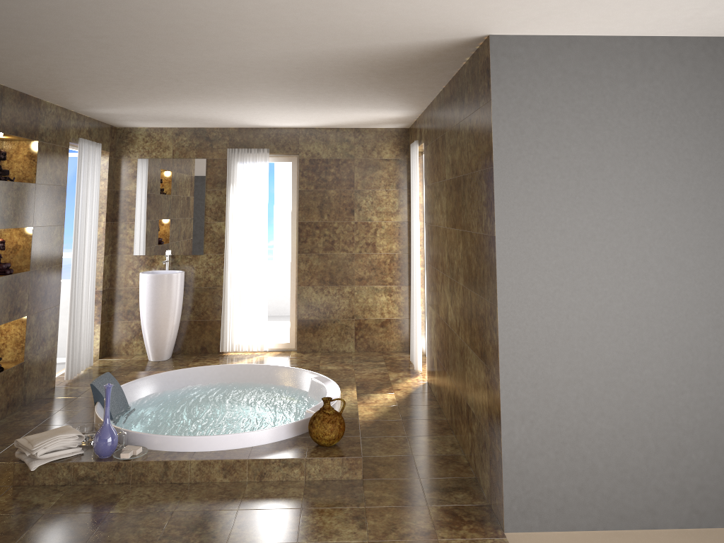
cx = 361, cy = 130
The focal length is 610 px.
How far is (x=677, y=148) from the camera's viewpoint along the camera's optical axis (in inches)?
128

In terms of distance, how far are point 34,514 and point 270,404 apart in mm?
1843

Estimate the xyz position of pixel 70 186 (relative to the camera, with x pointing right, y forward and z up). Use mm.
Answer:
(-3153, 6606, -598)

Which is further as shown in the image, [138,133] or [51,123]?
[138,133]

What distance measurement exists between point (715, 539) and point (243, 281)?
16.0 ft

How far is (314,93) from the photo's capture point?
4.97 meters

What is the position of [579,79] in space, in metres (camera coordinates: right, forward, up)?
(1.17, 3.28, 0.28)

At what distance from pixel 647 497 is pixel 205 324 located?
16.0 ft

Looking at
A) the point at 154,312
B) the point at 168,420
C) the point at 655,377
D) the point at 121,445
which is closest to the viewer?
the point at 655,377

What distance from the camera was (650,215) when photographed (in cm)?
320

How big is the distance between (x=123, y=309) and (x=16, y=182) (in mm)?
2470

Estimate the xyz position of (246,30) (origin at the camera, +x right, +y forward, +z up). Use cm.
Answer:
(-61, 321, 53)

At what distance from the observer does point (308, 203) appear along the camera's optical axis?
693 cm

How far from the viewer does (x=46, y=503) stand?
329 centimetres

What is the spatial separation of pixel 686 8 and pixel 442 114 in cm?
217

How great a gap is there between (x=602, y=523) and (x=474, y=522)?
621 millimetres

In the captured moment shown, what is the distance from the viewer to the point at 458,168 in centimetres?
414

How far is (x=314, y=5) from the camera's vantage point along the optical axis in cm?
282

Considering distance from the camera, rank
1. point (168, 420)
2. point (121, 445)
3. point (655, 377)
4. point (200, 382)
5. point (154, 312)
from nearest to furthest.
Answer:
point (655, 377) < point (121, 445) < point (168, 420) < point (200, 382) < point (154, 312)

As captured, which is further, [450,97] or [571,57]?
[450,97]

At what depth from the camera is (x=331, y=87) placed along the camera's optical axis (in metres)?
4.71

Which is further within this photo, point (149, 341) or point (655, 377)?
point (149, 341)

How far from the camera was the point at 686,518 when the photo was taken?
3019 millimetres
